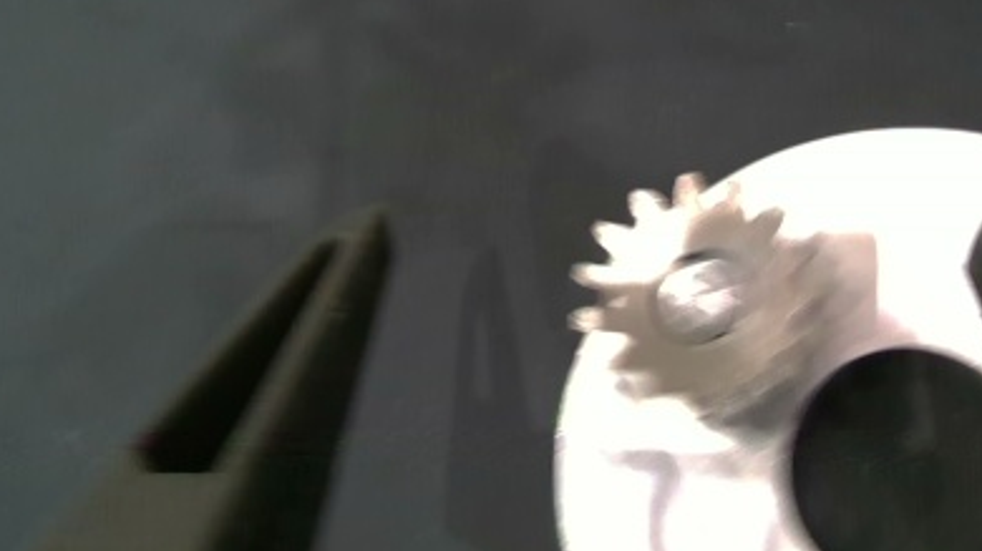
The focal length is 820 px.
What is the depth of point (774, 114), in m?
0.172
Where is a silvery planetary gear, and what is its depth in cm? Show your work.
Location: (708, 288)
Opposite edges: (664, 394), (732, 183)
Apparent span = √((732 - 664)² + (394 - 183)²) = 222 px
Real span ≈ 3.6 cm
Depth = focal length · real span / apparent span = 820 · 3.6 / 222 = 13.3 cm
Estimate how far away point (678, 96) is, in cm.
17.3
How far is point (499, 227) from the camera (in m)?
0.176
